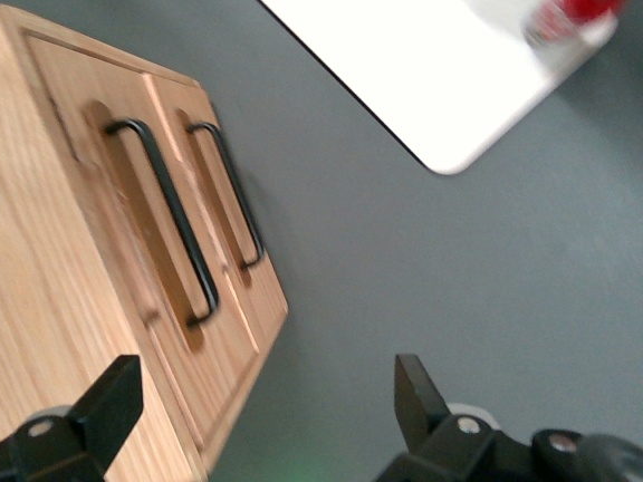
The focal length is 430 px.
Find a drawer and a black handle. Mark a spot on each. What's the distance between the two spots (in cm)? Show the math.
Drawer: at (208, 356), depth: about 35.6 cm
Black handle: at (137, 125), depth: about 31.5 cm
Offset in the image plane: about 18.8 cm
Depth offset = 35.6 - 31.5 = 4.1 cm
Straight-line distance = sqrt(offset in the image plane^2 + depth offset^2) = sqrt(18.8^2 + 4.1^2) = 19.2 cm
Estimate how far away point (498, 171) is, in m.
0.538
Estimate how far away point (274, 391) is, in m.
0.648
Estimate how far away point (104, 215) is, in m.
0.292
